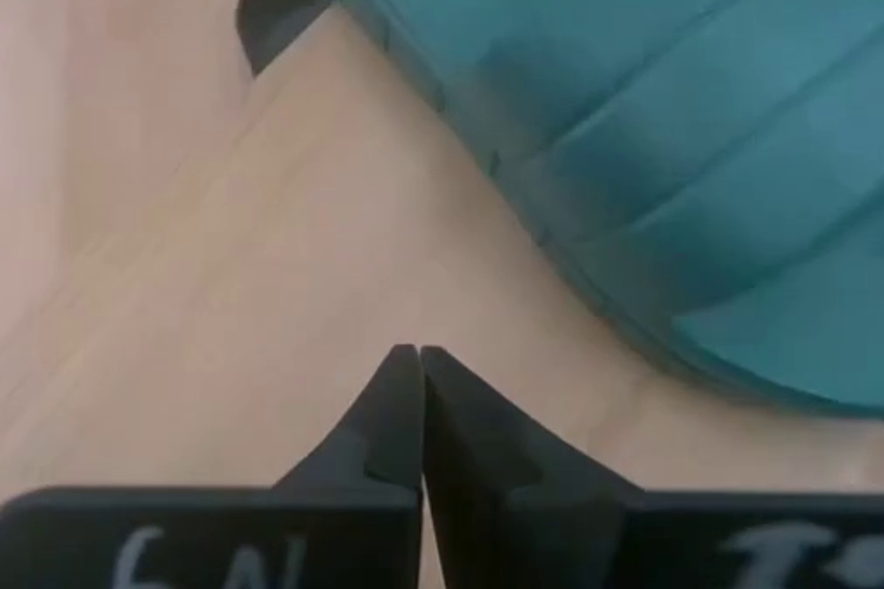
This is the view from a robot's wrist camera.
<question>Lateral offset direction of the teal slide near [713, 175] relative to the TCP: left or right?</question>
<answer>right</answer>
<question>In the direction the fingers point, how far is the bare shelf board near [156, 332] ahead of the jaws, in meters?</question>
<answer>about 0.041 m</answer>
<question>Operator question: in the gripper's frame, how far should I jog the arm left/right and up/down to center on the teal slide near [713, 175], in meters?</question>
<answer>0.057 m to the right, 0.039 m up</answer>
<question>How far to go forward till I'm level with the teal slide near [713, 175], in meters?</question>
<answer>about 0.013 m</answer>
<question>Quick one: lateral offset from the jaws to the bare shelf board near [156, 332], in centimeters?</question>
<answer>6.5 cm to the left</answer>
